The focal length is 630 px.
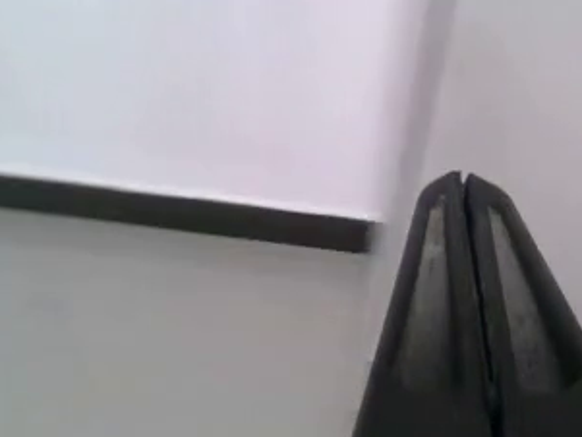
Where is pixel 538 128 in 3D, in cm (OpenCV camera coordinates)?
(17.5, -6.5, 42.8)

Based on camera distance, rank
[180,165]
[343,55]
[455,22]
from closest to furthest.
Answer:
[455,22] → [343,55] → [180,165]

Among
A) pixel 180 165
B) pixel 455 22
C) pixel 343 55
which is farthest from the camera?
pixel 180 165

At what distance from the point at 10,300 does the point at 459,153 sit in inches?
27.01

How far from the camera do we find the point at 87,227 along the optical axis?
973 mm

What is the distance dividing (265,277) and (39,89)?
36.8 cm

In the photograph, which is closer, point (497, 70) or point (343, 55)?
point (497, 70)

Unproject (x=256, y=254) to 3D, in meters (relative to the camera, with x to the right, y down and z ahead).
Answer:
(-0.048, 0.052, 0.943)

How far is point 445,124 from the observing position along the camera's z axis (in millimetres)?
436

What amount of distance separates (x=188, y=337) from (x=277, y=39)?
0.409m

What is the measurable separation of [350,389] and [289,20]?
18.22 inches

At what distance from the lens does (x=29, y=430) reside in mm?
810

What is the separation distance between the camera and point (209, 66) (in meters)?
0.752

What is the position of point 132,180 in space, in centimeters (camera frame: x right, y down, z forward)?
(-20.9, -5.1, 90.8)

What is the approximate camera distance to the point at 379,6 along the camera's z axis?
2.156 feet

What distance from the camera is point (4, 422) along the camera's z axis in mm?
818

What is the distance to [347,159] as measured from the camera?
820mm

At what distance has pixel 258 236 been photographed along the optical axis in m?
0.949

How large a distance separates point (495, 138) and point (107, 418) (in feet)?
1.986

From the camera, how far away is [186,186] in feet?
2.958

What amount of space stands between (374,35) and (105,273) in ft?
1.651

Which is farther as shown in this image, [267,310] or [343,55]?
[267,310]

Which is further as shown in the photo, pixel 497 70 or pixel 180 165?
pixel 180 165
